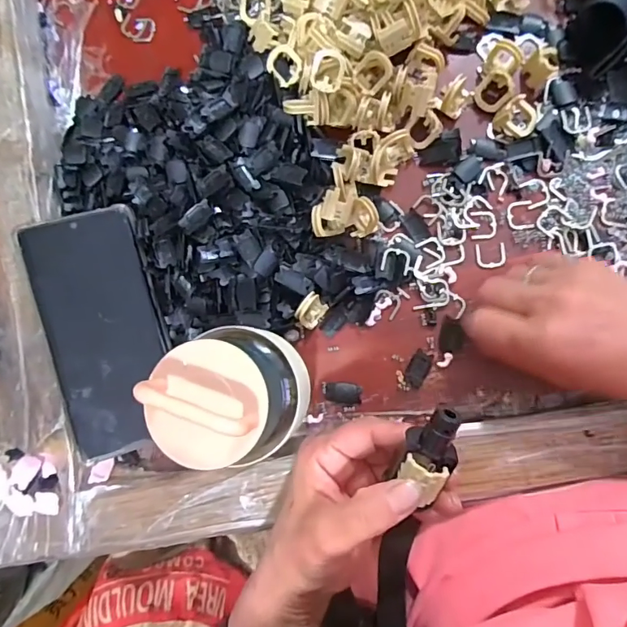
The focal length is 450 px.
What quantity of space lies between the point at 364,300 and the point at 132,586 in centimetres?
61.0

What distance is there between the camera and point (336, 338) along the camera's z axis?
314mm

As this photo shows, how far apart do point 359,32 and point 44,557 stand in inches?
16.31

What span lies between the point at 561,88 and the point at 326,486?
0.30 m

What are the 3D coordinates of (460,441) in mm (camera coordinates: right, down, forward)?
(91, 79, 280)

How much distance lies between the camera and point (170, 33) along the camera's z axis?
1.141 feet

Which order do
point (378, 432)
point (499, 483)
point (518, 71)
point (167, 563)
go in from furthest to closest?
point (167, 563), point (518, 71), point (499, 483), point (378, 432)

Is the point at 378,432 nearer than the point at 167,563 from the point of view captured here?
Yes

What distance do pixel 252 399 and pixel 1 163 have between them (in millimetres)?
266

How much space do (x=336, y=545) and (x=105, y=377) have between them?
0.617 feet

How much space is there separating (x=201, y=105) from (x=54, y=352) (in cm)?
19.2

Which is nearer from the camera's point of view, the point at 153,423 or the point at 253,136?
the point at 153,423

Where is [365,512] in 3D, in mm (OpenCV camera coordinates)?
(24, 90, 206)

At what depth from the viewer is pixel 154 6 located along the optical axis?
1.147 ft

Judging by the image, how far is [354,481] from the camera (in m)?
0.25

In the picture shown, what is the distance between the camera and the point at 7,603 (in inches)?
15.95

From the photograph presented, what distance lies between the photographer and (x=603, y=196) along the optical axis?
0.30 metres

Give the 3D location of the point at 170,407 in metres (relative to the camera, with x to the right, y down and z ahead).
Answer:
(-0.059, 0.039, 0.187)

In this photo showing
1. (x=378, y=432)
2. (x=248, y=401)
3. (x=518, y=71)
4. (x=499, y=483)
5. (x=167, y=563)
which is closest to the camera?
(x=248, y=401)

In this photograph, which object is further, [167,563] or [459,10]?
[167,563]

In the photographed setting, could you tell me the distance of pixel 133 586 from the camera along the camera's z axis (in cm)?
65.6

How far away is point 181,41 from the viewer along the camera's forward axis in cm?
34.5

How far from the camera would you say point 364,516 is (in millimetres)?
205
